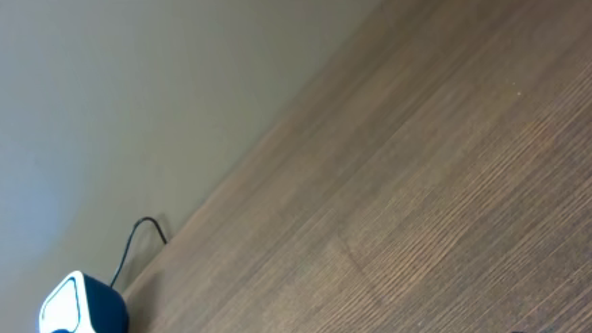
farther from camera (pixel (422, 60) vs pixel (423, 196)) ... Pixel (422, 60).
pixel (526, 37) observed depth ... 35.0 centimeters.
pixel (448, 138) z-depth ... 34.0 centimeters.
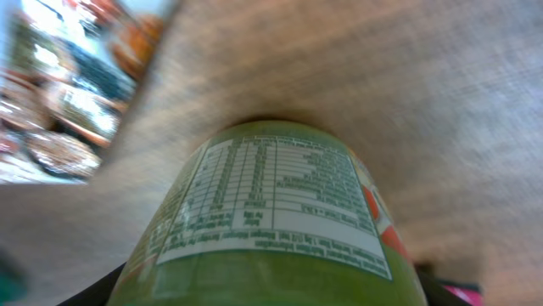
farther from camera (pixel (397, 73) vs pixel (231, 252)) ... Pixel (397, 73).
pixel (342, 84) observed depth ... 7.8 centimeters.
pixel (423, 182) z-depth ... 9.7 centimeters.
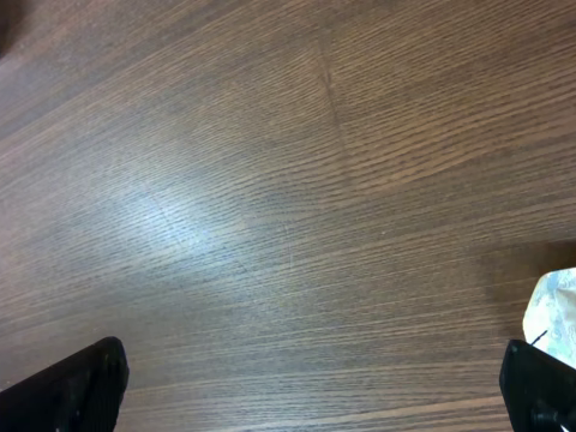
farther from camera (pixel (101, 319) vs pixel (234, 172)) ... Pixel (101, 319).
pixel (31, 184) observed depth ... 34.4 centimeters.
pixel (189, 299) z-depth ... 27.3 centimeters.
